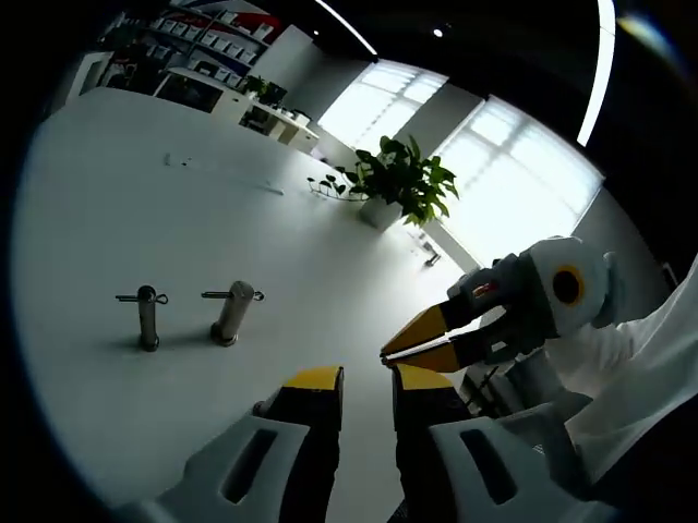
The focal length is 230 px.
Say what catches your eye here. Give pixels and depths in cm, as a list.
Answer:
- upright pins (231, 314): 15.7 cm

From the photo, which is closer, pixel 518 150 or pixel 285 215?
pixel 285 215

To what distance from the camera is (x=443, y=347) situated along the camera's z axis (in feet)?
0.462

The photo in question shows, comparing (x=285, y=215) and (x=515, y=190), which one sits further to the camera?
(x=515, y=190)

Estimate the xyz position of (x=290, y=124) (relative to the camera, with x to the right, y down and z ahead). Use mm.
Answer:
(-1077, -2092, 2835)

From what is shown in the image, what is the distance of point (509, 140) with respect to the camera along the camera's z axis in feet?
6.470

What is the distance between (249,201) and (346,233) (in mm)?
278

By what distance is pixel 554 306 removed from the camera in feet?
0.403

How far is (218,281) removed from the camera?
218 millimetres

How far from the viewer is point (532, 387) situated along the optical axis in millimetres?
1320

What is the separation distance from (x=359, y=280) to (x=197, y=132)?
611 millimetres

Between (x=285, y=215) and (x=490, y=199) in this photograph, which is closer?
(x=285, y=215)

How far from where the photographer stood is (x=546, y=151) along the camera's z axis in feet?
5.671

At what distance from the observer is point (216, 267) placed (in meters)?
0.229

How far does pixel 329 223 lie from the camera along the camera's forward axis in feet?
1.880

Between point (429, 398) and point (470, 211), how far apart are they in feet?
8.348

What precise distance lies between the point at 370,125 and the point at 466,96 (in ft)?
5.009

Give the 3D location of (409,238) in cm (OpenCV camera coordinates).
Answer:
(23.8, -14.4, 117.4)
